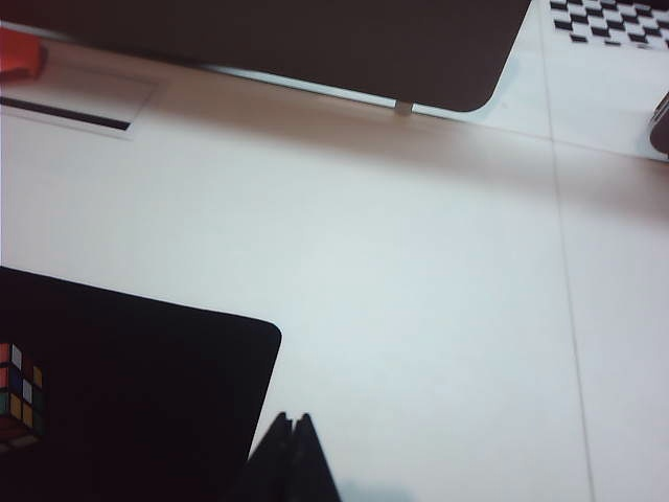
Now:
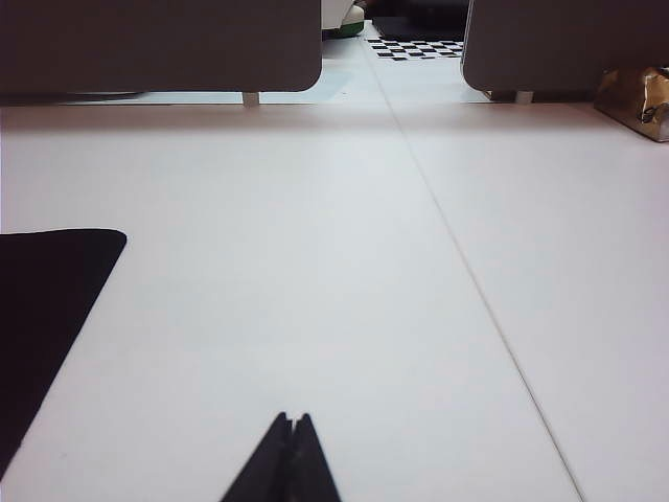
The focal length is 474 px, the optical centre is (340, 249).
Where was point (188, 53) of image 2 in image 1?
[352, 55]
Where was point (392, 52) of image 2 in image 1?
[572, 22]
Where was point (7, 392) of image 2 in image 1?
out of view
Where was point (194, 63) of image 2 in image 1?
[356, 65]
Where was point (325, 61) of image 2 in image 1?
hidden
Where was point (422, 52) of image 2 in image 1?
[608, 29]
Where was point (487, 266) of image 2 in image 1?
[604, 463]
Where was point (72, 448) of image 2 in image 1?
out of view
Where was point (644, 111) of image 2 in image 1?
out of view
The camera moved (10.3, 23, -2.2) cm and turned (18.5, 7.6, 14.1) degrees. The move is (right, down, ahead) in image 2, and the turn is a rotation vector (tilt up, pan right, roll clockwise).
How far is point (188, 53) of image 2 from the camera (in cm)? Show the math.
In image 1: (352, 55)
Lens distortion: small
Corrected for the turn = (352, 55) rotated by (-18.5, -7.6, -14.1) degrees = (264, 226)
Shift in y = 226 - 53 = 173 px
Pixels from centre = 226 - 249 = -23 px
Depth = (focal length * move down - pixels from centre * move ahead) / shift = (474 * 23 - (-23) * (-2.2)) / 173 = (10902 - 50.6) / 173 = 10851.4 / 173 = 62.7 cm
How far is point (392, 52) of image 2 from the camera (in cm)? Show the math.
In image 1: (572, 22)
Lens distortion: small
Corrected for the turn = (572, 22) rotated by (-18.5, -7.6, -14.1) degrees = (444, 161)
Shift in y = 161 - 52 = 109 px
Pixels from centre = 161 - 249 = -88 px
Depth = (focal length * move down - pixels from centre * move ahead) / shift = (474 * 23 - (-88) * (-2.2)) / 109 = (10902 - 193.6) / 109 = 10708.4 / 109 = 98.2 cm
